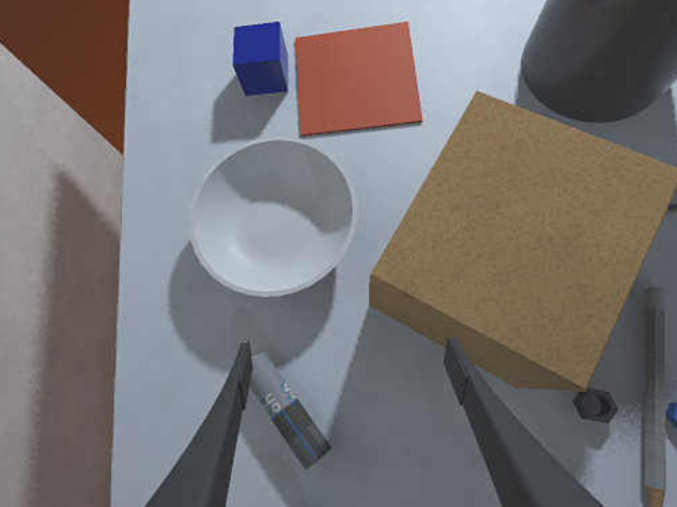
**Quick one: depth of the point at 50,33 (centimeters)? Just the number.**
142.3

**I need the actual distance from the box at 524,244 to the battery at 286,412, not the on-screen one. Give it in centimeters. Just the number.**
14.5

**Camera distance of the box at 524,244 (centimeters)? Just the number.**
17.8

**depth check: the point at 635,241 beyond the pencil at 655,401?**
No.

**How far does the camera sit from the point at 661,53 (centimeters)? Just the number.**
22.2

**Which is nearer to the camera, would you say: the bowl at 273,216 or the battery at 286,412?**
battery

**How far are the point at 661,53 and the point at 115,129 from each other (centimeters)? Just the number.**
141.1

